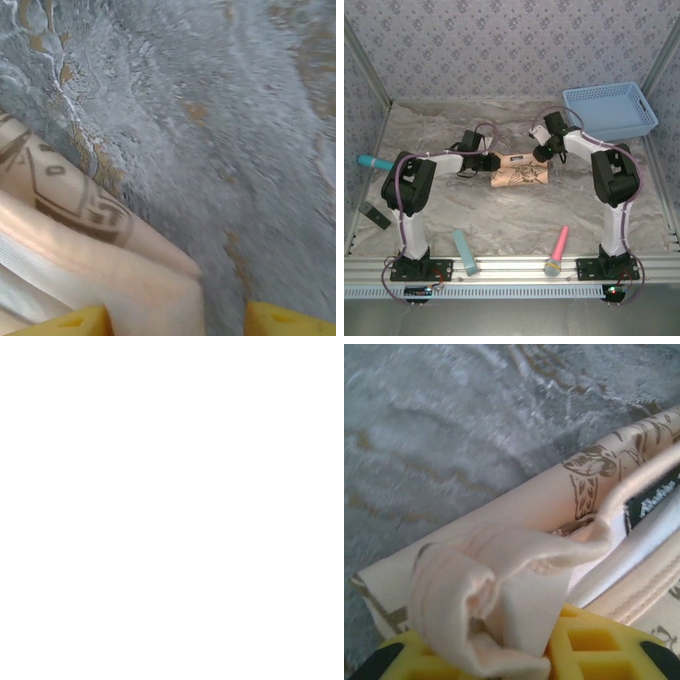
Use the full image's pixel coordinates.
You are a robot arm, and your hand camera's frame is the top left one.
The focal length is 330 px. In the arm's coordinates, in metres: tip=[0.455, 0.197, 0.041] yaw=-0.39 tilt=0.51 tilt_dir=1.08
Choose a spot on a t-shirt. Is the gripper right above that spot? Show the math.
T-shirt: at (31, 212)
Going straight down, the gripper lands at: (178, 320)
Gap right in the picture ≈ -0.039 m
Gap up in the picture ≈ 0.032 m
Picture right, in the arm's axes = (cos(yaw), sin(yaw)) = (cos(-0.39), sin(-0.39)) = (0.925, -0.380)
Picture up, in the arm's axes = (-sin(yaw), cos(yaw)) = (0.380, 0.925)
Move = gap right × picture right + gap up × picture up = -0.039 × (0.925, -0.380) + 0.032 × (0.380, 0.925) = (-0.024, 0.044) m
New position = tip + move = (0.455, 0.197) + (-0.024, 0.044) = (0.431, 0.241) m
Distance to move = √((-0.024)² + 0.044²) = 0.050 m
Lined up (within 0.02 m)? 0.050 ≥ 0.02, so no
